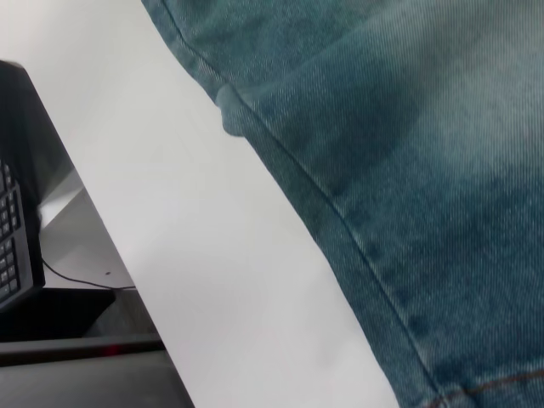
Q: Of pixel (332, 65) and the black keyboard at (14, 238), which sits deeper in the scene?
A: the black keyboard at (14, 238)
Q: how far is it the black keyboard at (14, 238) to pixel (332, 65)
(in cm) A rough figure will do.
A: Just about 62 cm.
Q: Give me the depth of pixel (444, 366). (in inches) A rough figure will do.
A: 8 in, roughly.
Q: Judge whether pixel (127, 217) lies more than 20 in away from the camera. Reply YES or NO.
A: NO
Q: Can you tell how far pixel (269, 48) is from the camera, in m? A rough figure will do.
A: 0.27 m or so.
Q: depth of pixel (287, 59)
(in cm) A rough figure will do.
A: Somewhere near 26 cm.
